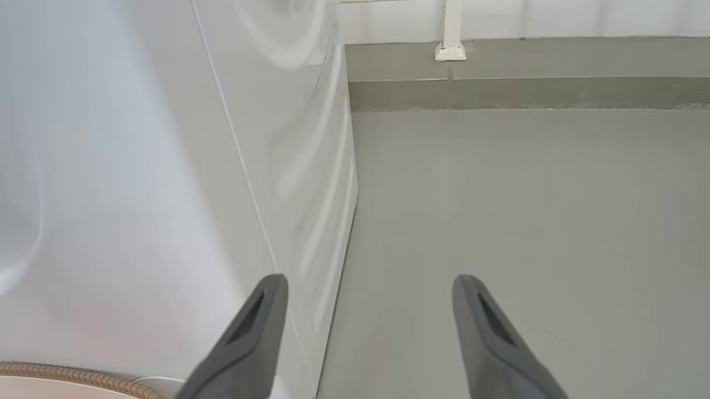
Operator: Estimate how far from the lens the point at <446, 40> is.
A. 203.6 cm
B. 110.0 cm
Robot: B
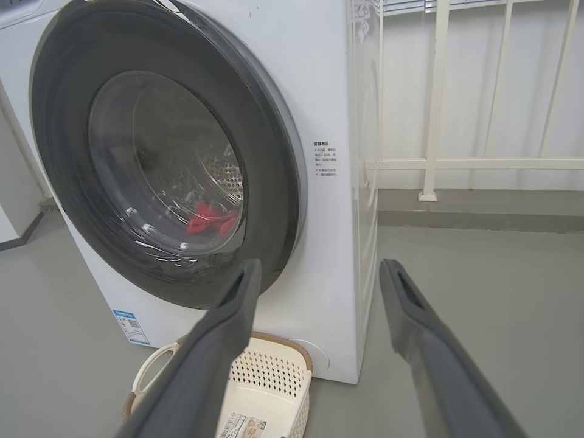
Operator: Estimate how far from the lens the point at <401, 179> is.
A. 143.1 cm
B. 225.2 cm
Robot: A
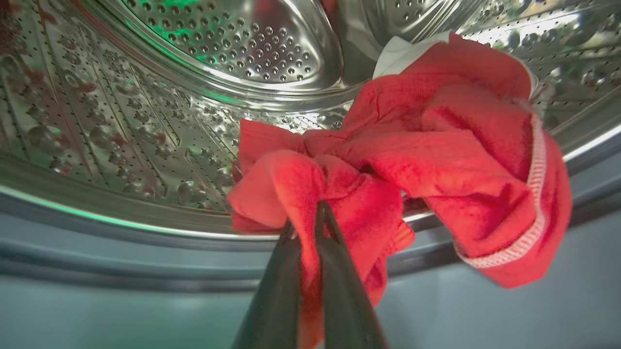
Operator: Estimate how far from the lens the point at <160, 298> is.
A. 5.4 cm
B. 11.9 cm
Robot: B
